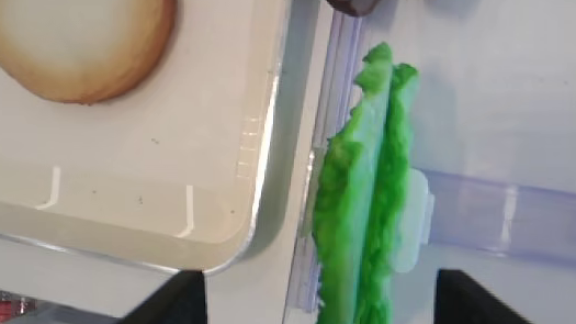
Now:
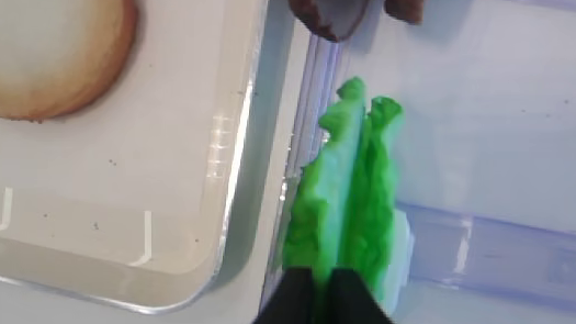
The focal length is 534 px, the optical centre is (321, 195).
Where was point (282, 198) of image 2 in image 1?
[310, 167]
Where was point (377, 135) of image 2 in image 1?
[394, 95]
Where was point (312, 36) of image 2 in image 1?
[335, 14]
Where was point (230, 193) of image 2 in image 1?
[262, 166]
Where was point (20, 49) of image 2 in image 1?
[71, 38]
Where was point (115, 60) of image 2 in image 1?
[156, 46]
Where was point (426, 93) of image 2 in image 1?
[445, 66]
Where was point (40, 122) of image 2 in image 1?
[89, 105]
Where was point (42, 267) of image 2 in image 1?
[93, 238]
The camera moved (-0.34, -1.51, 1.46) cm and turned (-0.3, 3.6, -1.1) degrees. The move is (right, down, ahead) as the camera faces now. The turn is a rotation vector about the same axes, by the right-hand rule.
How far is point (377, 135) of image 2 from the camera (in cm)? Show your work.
Match in image 1: (394, 95)
Lens distortion: small
Corrected for the turn = (394, 95) rotated by (0.3, -3.6, 1.1) degrees = (362, 94)
Disparity in y = 94 - 135 = -41 px
Pixels from centre = 94 - 195 = -101 px
Depth = (focal length × move down - pixels from centre × move ahead) / disparity = (534 × (-1.51) - (-101) × 1.46) / (-41) = (-806.34 - (-147.46)) / (-41) = -658.88 / (-41) = 16.1 cm
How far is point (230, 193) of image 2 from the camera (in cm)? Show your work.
Match in image 1: (262, 166)
Lens distortion: small
Corrected for the turn = (262, 166) rotated by (0.3, -3.6, 1.1) degrees = (228, 161)
Disparity in y = 161 - 193 = -32 px
Pixels from centre = 161 - 195 = -34 px
Depth = (focal length × move down - pixels from centre × move ahead) / disparity = (534 × (-1.51) - (-34) × 1.46) / (-32) = (-806.34 - (-49.64)) / (-32) = -756.7 / (-32) = 23.6 cm
